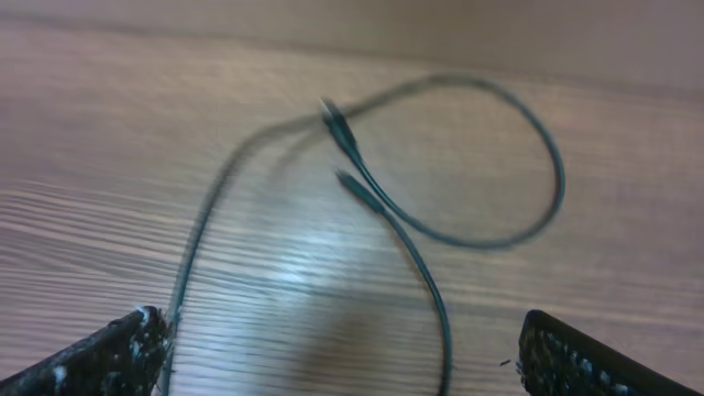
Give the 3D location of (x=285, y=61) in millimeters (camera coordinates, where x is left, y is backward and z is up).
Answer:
(47, -263, 100)

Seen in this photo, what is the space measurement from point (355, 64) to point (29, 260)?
0.817 feet

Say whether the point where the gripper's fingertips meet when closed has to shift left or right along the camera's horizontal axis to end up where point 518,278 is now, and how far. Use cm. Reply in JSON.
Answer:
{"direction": "right", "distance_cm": 10.8}

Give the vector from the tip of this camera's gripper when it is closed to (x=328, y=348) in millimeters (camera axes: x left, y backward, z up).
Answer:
(12, -116, -55)

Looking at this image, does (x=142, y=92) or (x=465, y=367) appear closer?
(x=465, y=367)

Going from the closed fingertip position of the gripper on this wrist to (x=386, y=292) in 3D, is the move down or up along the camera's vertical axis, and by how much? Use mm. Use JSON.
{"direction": "down", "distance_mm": 24}

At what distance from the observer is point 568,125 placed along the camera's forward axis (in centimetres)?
25.7

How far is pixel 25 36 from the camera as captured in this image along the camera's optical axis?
26.1cm

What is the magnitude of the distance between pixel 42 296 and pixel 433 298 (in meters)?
0.237

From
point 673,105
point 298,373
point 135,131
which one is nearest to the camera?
point 298,373

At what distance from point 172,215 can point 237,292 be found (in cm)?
6.6

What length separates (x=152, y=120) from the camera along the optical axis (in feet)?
0.809

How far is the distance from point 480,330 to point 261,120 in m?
0.198

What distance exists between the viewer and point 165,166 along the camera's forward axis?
238 mm

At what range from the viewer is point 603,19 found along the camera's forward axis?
0.275m

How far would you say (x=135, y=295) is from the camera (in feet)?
0.705

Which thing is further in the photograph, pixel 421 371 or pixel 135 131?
pixel 135 131

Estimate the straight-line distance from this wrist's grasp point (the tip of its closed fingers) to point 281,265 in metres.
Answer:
0.135

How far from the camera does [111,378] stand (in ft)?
0.230

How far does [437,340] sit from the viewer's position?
21.4cm

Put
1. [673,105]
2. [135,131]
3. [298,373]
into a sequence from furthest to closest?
1. [673,105]
2. [135,131]
3. [298,373]

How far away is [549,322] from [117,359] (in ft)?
0.310

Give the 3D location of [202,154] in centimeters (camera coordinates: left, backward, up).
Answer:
(9.9, -24.1, 2.8)

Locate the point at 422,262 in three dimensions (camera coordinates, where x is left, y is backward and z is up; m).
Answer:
(-0.047, -0.227, -0.042)

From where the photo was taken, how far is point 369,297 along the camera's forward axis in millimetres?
220

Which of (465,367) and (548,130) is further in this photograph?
(548,130)

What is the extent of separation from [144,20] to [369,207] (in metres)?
0.218
